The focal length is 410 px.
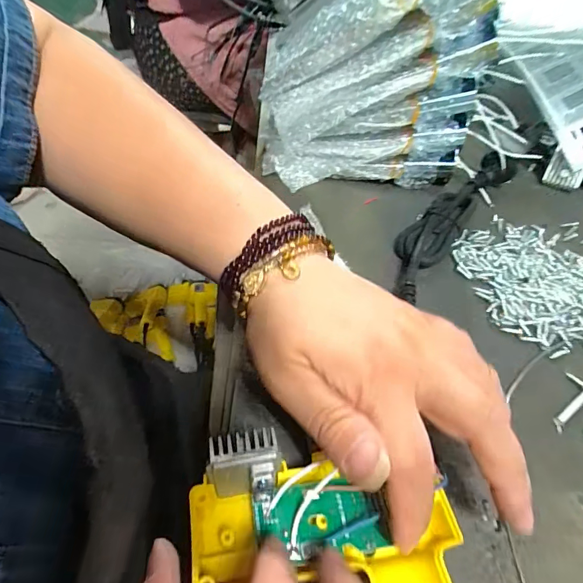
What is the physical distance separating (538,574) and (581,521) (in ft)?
0.143

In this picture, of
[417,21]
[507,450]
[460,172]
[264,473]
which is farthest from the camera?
[460,172]

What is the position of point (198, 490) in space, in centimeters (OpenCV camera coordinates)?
(-4.3, 9.2, 18.7)

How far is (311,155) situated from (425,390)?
0.871 ft

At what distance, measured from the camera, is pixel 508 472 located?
0.530 feet

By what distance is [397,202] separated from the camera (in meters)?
0.400

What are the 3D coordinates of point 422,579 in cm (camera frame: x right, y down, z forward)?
(5.7, 12.6, 17.7)

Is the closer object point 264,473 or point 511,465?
point 511,465

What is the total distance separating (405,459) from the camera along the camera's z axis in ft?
0.516

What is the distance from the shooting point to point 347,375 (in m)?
0.162

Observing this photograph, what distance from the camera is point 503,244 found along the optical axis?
1.142 feet

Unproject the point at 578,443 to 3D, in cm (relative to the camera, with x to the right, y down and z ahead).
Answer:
(17.2, 9.1, 24.3)

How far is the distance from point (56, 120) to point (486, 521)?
322 mm

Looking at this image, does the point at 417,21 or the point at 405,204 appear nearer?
the point at 417,21

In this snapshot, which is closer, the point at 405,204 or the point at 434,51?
the point at 434,51

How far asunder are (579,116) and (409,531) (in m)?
0.417

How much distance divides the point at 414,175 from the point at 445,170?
0.091 ft

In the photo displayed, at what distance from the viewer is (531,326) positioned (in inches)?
11.59

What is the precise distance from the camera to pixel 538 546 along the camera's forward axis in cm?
19.9

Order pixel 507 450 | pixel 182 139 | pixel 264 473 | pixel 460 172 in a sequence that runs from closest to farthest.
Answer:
pixel 507 450 → pixel 264 473 → pixel 182 139 → pixel 460 172

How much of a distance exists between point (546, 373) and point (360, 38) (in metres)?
0.268

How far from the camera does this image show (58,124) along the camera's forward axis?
24.0 cm

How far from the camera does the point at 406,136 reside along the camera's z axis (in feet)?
1.160
